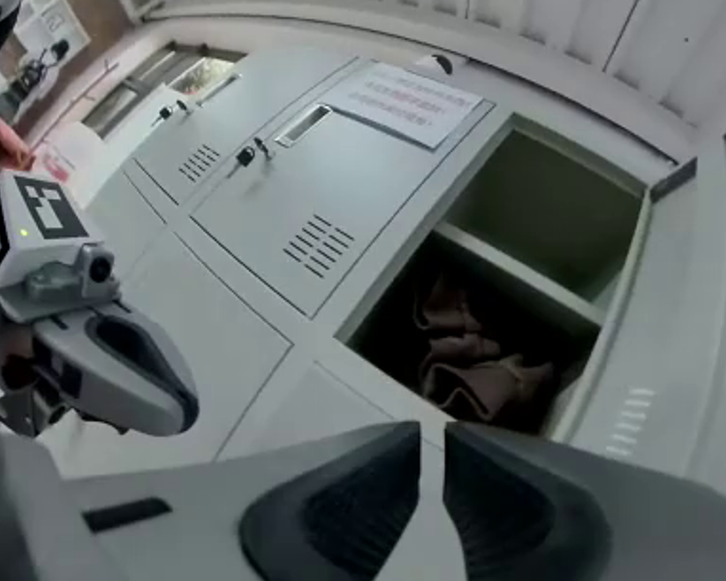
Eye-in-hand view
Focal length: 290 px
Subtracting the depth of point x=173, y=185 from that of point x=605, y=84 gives 33.7 centimeters.
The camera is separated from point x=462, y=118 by 36.6 centimeters.
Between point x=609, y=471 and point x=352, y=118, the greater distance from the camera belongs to point x=352, y=118.
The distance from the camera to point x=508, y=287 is 36.1 centimeters.
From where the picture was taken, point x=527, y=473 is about 6.8 centimeters away.
